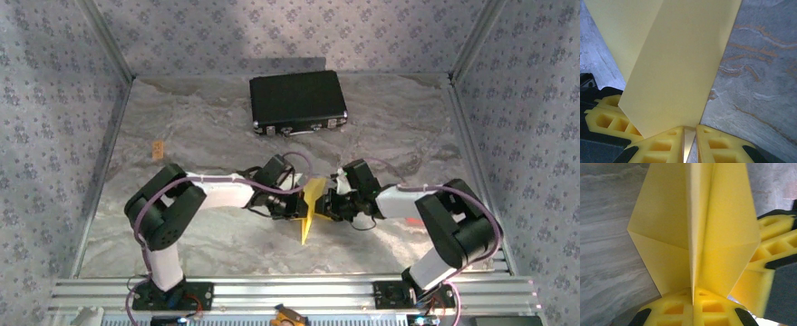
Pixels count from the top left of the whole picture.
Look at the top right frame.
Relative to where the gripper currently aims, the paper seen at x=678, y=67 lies 0.7 cm left and 4.6 cm up.
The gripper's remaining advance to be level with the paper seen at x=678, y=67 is 0.5 cm.
